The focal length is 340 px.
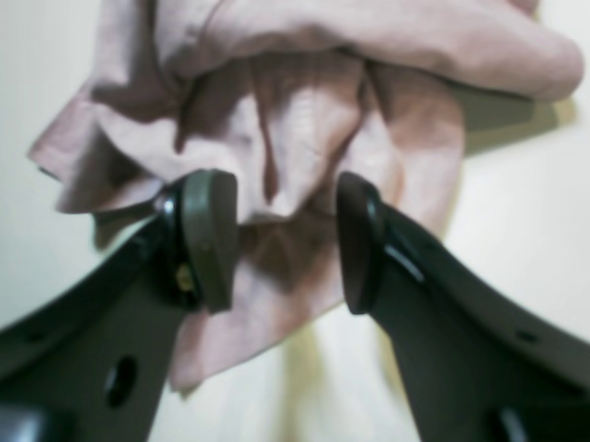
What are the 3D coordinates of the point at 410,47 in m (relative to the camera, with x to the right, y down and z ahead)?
(0.049, -0.073, 0.143)

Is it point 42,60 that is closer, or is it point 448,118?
point 448,118

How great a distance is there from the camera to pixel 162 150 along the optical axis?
178 mm

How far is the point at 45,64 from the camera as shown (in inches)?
11.31

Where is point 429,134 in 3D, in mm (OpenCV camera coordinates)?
(63, -40, 159)

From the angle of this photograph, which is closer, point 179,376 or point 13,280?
point 179,376

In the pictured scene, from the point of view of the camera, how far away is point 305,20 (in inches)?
5.49

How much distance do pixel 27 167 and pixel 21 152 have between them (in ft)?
0.057

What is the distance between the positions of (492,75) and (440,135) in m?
0.031

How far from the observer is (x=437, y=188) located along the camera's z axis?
155mm

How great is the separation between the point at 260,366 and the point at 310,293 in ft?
0.146

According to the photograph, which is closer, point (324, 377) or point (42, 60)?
point (324, 377)

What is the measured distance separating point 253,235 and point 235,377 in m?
0.073

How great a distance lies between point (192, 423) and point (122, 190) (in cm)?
14.8

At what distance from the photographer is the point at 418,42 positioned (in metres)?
0.142

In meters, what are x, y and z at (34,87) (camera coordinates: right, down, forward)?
(-0.228, -0.117, 0.285)

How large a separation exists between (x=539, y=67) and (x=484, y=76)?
0.020m

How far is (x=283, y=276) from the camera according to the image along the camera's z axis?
0.173 metres

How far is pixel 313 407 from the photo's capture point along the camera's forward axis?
0.157 m

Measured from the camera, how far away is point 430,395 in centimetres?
7.3

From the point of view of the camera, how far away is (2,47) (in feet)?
1.009
